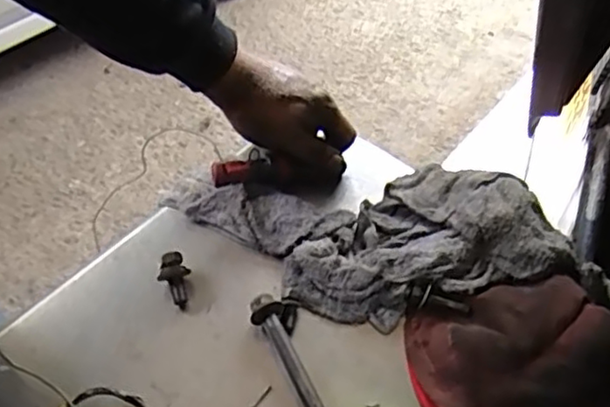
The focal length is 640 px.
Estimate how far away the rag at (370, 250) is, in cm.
50.5
